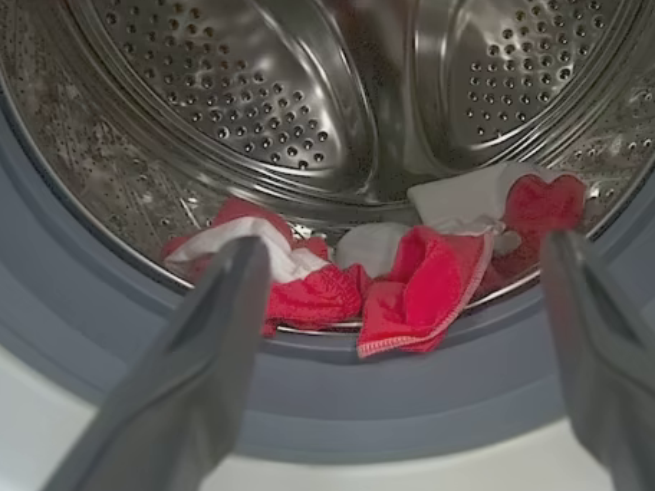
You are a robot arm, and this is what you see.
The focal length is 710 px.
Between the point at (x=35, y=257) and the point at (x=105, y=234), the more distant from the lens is the point at (x=105, y=234).
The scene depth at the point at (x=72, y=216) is 32.7 cm.
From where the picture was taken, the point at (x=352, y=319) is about 36.2 cm away.
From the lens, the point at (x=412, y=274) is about 35.9 cm away.
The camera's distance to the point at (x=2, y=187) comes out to 28.2 cm.
